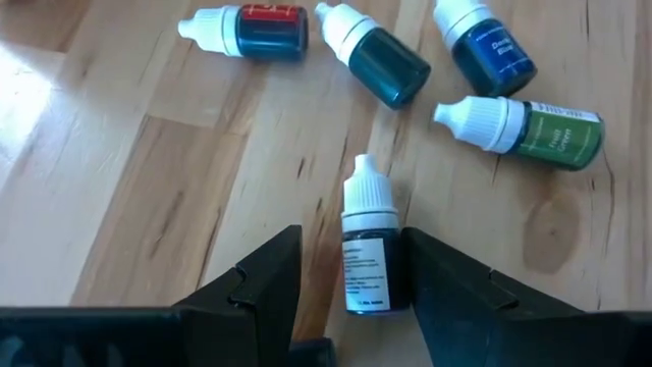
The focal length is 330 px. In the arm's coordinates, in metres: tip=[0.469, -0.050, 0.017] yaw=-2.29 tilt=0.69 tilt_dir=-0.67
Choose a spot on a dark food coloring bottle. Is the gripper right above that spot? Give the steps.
Dark food coloring bottle: pixel (369, 255)
Going straight down, the gripper lands at: (358, 243)
Offset right in the image: about 0.002 m
Offset up in the image: about -0.005 m
Image right, in the arm's axes = (cos(yaw), sin(yaw)) = (cos(-2.29), sin(-2.29)) = (-0.659, -0.752)
Image up, in the arm's axes = (-sin(yaw), cos(yaw)) = (0.752, -0.659)
Move = offset right * image right + offset up * image up = 0.002 * (-0.659, -0.752) + (-0.005) * (0.752, -0.659) = (-0.005, 0.002) m
Goal = tip + move = (0.469, -0.050) + (-0.005, 0.002) = (0.464, -0.048) m
Distance to move = sqrt((-0.005)^2 + 0.002^2) = 0.005 m
Lined up (within 0.02 m)? 0.005 < 0.02, so yes
